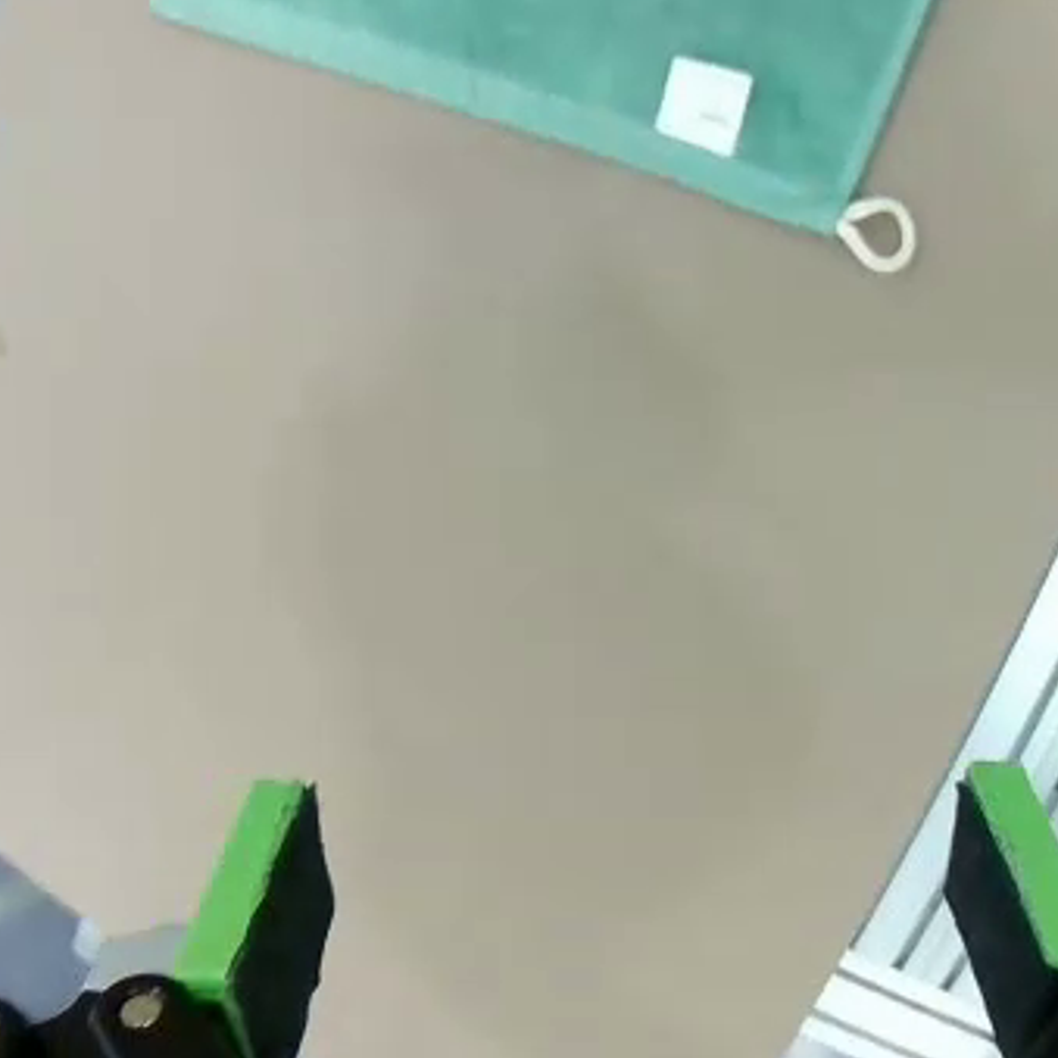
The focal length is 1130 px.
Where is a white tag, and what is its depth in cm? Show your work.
Pixel: (706, 95)
Endpoints: (662, 95), (741, 115)
Apparent span = √((741 - 662)² + (115 - 95)²) = 81 px
Real span ≈ 3.3 cm
Depth = focal length · real span / apparent span = 1130 · 3.3 / 81 = 46.0 cm
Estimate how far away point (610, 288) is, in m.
0.443
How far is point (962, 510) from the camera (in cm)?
42.0
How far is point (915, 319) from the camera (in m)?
0.421
